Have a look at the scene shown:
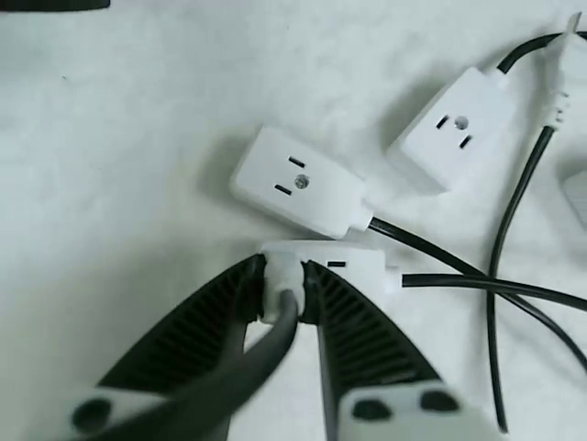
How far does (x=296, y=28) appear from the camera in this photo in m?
0.192

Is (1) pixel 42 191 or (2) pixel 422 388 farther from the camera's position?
(1) pixel 42 191

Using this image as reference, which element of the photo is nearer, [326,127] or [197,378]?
[197,378]

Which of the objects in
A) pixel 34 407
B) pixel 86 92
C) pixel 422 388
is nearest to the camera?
pixel 422 388

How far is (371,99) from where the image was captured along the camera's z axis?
0.187 m

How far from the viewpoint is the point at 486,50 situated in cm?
19.2

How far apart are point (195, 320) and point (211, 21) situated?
0.144m

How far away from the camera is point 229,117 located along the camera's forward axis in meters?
0.185

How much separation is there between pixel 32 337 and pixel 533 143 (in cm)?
22.9

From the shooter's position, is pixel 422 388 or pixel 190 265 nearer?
pixel 422 388

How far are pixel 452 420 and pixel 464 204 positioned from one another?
0.414 ft

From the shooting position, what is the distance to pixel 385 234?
171mm

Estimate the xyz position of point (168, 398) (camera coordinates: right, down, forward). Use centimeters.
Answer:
(-2.2, 3.4, 7.7)

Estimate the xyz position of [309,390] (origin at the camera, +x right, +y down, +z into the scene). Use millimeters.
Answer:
(9, 72, 171)

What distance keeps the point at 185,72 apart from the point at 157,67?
0.53 inches

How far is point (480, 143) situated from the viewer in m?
0.165

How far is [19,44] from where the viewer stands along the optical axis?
0.622ft

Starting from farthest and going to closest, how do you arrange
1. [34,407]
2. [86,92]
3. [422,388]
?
[86,92] → [34,407] → [422,388]

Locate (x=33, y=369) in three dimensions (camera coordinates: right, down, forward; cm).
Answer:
(-10.3, 6.3, 16.9)

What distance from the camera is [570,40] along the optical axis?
0.179 metres

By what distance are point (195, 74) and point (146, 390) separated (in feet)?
0.478

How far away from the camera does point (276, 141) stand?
16.1 cm

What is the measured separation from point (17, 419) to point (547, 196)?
24.0 centimetres
